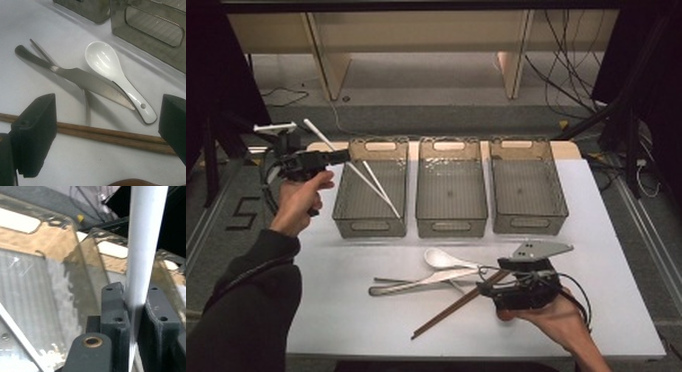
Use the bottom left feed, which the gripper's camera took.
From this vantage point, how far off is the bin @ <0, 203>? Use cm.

28.0 centimeters or so.

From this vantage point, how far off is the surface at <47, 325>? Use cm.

30.8 centimeters or so.

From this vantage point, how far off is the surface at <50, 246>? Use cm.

35.7 centimeters or so.

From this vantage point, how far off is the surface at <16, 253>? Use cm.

33.8 centimeters or so.

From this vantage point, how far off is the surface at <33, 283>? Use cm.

32.9 centimeters or so.

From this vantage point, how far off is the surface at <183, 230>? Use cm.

137.4 centimeters or so.

